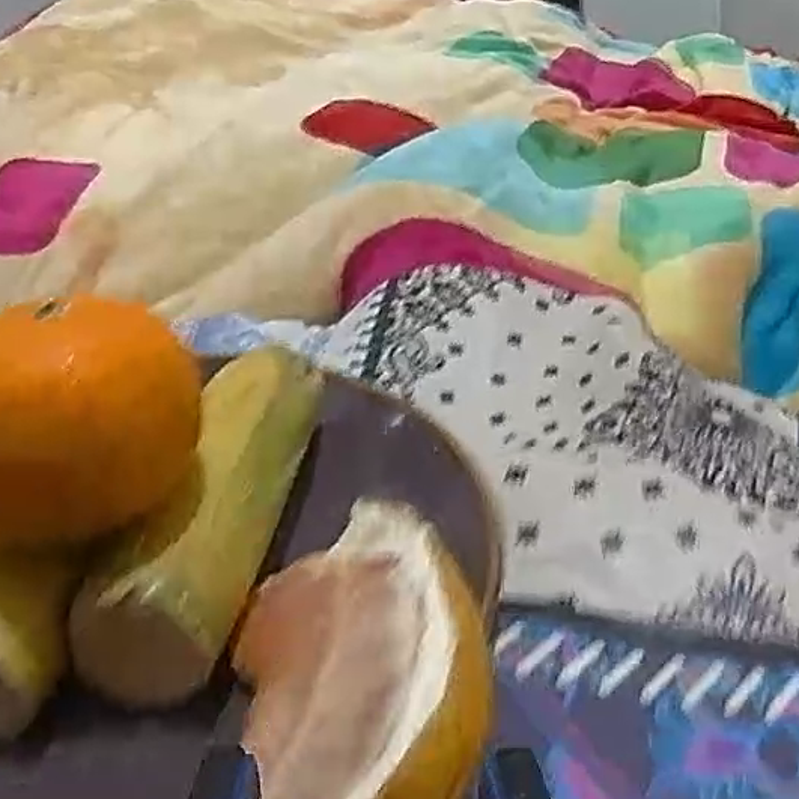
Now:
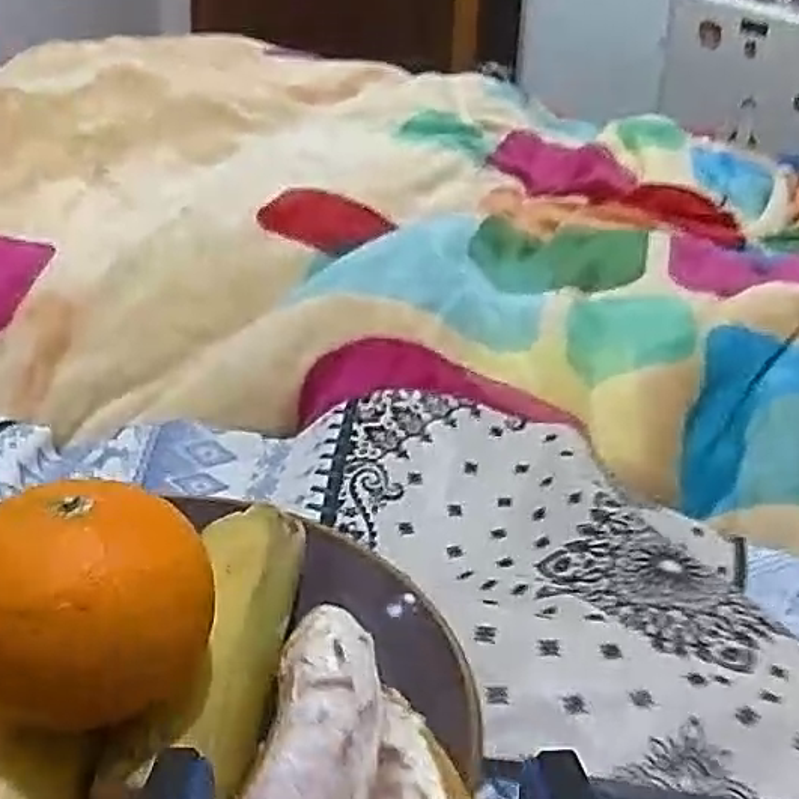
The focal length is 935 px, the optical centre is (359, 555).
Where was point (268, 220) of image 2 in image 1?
[312, 128]
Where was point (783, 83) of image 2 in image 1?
out of view
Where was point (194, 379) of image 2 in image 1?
[234, 276]
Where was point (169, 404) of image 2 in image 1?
[209, 301]
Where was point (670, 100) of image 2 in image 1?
[730, 26]
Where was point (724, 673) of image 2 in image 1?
[780, 517]
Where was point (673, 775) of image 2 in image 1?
[722, 615]
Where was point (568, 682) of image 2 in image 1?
[605, 521]
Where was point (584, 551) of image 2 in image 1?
[631, 410]
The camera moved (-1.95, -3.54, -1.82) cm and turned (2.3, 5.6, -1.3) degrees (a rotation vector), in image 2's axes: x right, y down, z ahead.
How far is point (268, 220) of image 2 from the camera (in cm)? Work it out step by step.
Same point in image 1: (312, 128)
Lens distortion: too large to triangulate
Estimated depth ≈ 57.8 cm
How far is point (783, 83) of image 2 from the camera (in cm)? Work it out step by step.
Same point in image 1: out of view, so can't triangulate
Estimated depth ≈ 132.0 cm
